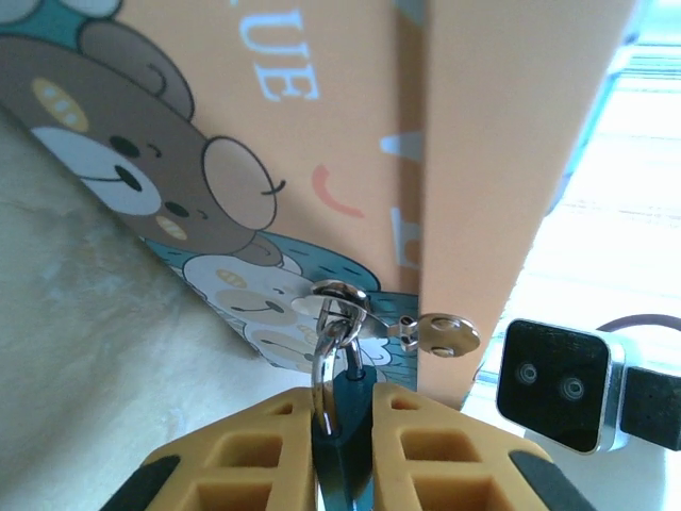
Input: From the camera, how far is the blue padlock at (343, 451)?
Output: 71mm
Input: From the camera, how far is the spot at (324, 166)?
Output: 50mm
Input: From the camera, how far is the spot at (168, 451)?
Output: 65mm
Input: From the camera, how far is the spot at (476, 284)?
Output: 62mm
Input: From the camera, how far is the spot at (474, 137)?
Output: 40mm
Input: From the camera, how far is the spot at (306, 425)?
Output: 73mm
